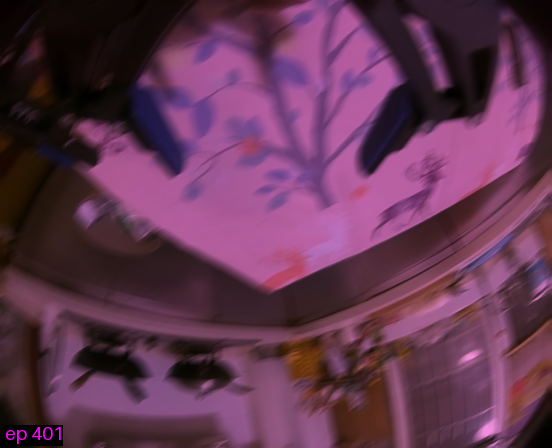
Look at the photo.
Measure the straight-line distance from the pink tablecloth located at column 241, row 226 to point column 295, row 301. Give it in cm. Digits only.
67.0
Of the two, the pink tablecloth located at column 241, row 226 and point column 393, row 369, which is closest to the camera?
pink tablecloth located at column 241, row 226
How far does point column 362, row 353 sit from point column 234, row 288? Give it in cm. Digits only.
79.2
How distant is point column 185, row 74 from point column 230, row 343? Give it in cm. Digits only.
79.3
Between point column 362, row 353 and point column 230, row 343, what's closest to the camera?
point column 230, row 343
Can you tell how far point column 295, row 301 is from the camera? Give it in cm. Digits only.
92.7
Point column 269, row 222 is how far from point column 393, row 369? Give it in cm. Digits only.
123.2
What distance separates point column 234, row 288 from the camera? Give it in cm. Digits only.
77.8
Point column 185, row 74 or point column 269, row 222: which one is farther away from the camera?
point column 269, row 222
